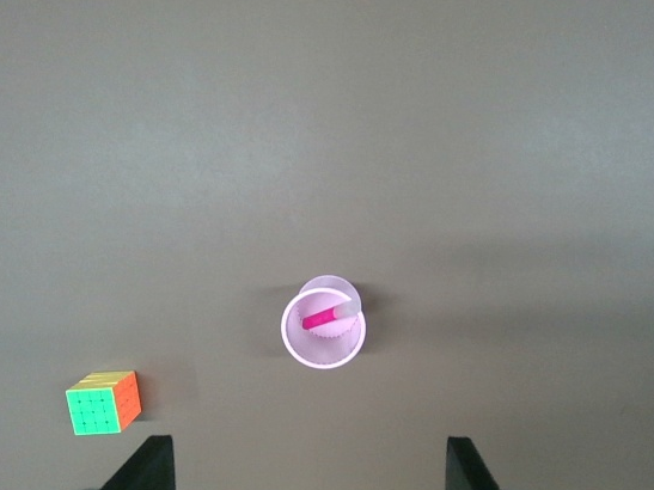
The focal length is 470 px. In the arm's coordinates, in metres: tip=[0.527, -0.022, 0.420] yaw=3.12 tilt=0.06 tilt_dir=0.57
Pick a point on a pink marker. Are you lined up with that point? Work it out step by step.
Pink marker: pixel (346, 310)
Going straight down, the gripper lands at: (349, 306)
Offset right in the image ≈ -0.005 m
Offset up in the image ≈ -0.008 m
Image right, in the arm's axes = (cos(yaw), sin(yaw)) = (cos(3.12), sin(3.12)) = (-1.000, 0.022)
Image up, in the arm's axes = (-sin(yaw), cos(yaw)) = (-0.022, -1.000)
Move = offset right × image right + offset up × image up = -0.005 × (-1.000, 0.022) + (-0.008) × (-0.022, -1.000) = (0.005, 0.008) m
New position = tip + move = (0.527, -0.022) + (0.005, 0.008) = (0.532, -0.014) m
Distance to move = √(0.005² + 0.008²) = 0.009 m
Lined up (within 0.02 m)? 0.009 < 0.02, so yes
